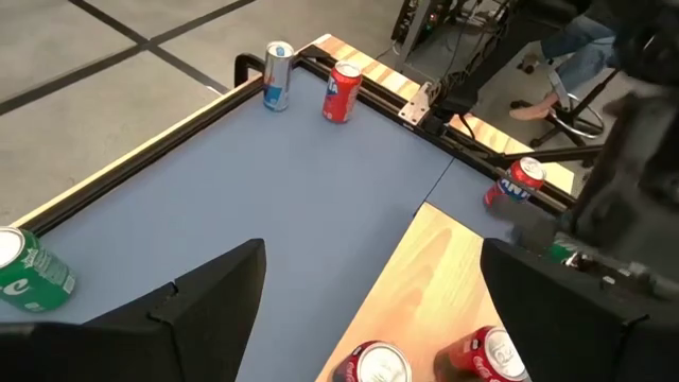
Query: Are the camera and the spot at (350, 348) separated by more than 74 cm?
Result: No.
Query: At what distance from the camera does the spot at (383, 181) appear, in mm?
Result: 702 mm.
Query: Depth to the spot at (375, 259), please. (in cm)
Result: 59.1 cm.
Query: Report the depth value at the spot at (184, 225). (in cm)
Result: 53.9 cm.
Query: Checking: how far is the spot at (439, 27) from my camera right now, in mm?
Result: 2675 mm.
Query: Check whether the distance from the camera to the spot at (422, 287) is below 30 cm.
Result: No.
